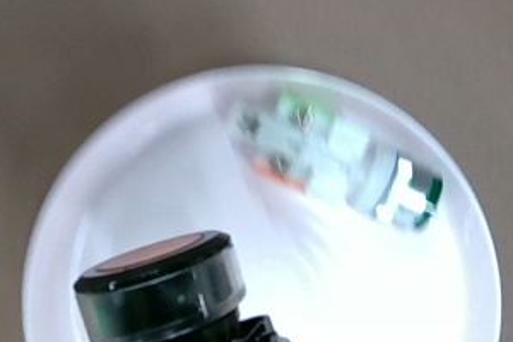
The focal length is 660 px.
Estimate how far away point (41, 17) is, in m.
0.27
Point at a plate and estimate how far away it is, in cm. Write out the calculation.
Position in the image: (394, 306)
Edges: (37, 225), (498, 281)
Size in pixels = √((498 - 37)² + (281 - 225)²) = 464 px
Physical size ≈ 18.0 cm
Depth = focal length × physical size / size in pixels = 660 × 18.0 / 464 = 25.6 cm
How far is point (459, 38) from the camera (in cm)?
27.1
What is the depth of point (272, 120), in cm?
23.6
